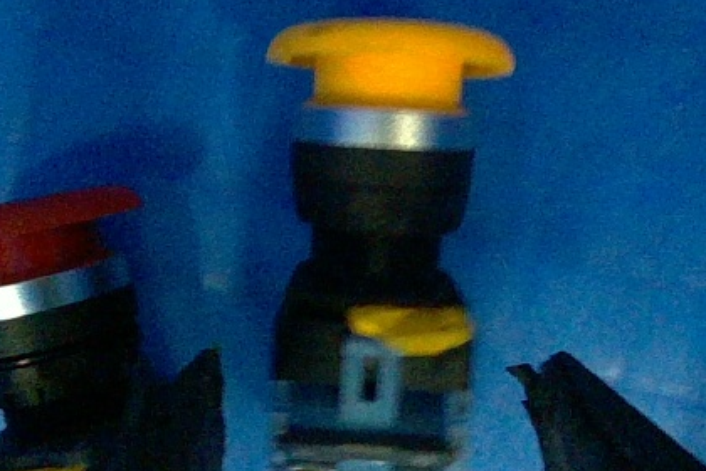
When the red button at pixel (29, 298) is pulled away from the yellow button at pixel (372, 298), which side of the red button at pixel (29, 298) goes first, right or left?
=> left
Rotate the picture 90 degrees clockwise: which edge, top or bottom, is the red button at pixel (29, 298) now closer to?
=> top
